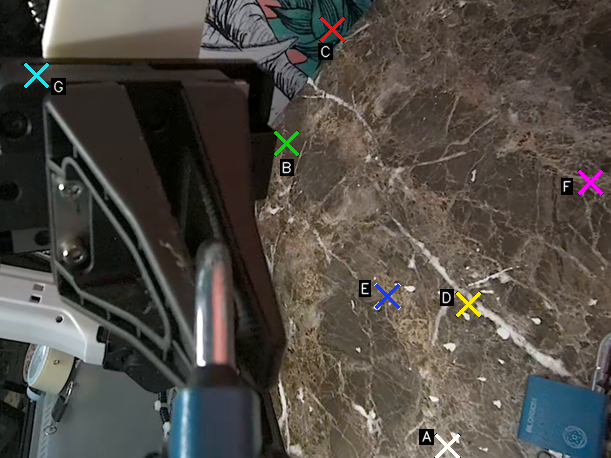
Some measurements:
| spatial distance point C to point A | 0.504 m |
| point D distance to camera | 0.374 m |
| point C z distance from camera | 0.666 m |
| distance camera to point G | 0.119 m |
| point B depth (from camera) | 0.613 m |
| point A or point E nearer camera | point A |
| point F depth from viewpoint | 0.354 m |
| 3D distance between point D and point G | 0.326 m |
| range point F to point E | 0.156 m |
